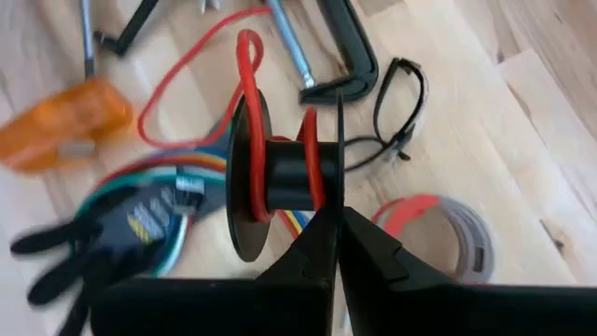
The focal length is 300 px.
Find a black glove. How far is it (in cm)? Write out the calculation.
Pixel: (115, 234)
Endpoints: (28, 297), (171, 223)
Span in the image = sqrt((171 - 28)^2 + (297 - 223)^2) = 161 px
True span: about 13.0 cm
Depth = focal length * true span / span in the image = 300 * 13.0 / 161 = 24.2 cm
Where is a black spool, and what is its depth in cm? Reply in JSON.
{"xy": [286, 177], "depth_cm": 11.5}
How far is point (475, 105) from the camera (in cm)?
29.2
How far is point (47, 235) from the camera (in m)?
0.245
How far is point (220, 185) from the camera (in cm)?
26.6
